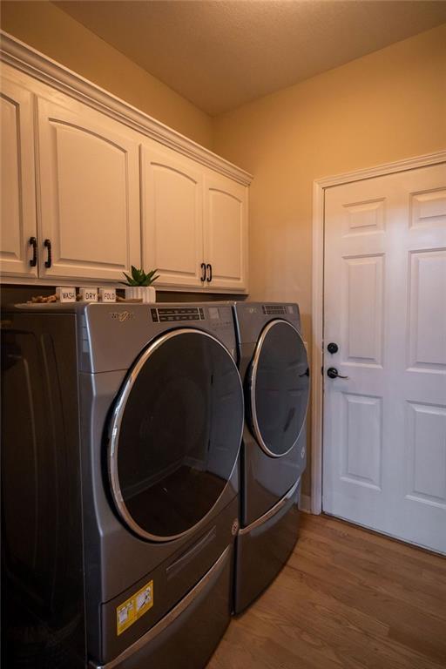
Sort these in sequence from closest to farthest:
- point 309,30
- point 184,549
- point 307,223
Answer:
point 184,549 → point 309,30 → point 307,223

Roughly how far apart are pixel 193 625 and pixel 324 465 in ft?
4.27

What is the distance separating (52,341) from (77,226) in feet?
2.13

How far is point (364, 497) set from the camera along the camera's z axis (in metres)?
2.10

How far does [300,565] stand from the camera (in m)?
1.82

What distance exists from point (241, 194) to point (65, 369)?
6.17 ft

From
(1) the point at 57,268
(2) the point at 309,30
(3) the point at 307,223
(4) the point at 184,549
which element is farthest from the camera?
(3) the point at 307,223

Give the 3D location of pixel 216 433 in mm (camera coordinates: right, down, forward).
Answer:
(-23, 348, 1221)

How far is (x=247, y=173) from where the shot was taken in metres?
2.38

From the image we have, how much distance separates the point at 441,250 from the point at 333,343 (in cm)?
76

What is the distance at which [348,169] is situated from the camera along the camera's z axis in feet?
6.76

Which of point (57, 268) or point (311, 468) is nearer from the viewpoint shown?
point (57, 268)

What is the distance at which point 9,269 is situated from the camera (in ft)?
3.95

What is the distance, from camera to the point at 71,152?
136cm

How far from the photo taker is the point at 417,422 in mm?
1927

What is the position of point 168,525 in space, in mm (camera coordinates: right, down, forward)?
(-163, 573, 1039)

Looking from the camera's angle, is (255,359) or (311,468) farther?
(311,468)

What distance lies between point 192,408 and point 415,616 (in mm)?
1423

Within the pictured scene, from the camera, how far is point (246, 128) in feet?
8.02

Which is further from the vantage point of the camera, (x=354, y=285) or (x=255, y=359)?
(x=354, y=285)

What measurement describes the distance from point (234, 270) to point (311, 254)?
1.65 feet

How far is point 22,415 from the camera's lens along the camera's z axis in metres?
1.07

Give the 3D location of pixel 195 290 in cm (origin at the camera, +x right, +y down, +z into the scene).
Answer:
(-16, -26, 203)
